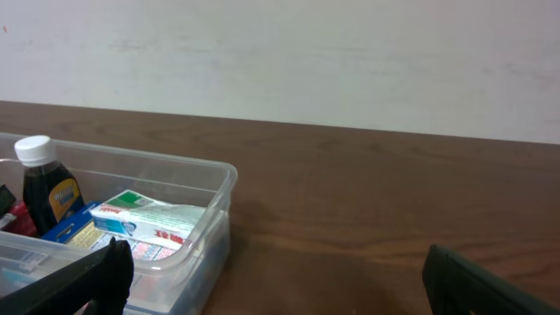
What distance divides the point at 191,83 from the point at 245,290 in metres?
0.464

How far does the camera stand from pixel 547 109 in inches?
21.06

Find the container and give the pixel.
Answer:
[215,241]

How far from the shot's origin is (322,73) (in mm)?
563

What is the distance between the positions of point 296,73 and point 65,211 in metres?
0.430

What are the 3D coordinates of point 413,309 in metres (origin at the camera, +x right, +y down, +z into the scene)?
(0.121, 0.137, 0.265)

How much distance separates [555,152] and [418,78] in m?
0.281

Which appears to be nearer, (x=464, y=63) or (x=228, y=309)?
(x=228, y=309)

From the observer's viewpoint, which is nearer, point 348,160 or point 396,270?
point 396,270

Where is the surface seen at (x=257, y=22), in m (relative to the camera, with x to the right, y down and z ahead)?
(-0.041, -0.247, 0.535)

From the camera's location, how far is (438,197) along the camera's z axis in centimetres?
41.1

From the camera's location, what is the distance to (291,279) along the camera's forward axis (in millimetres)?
291

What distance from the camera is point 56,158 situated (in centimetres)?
30.1

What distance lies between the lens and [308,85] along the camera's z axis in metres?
0.580

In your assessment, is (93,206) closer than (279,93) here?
Yes

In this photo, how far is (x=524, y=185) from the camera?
1.445 ft

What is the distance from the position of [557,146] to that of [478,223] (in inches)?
13.93

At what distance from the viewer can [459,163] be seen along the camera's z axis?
0.493m
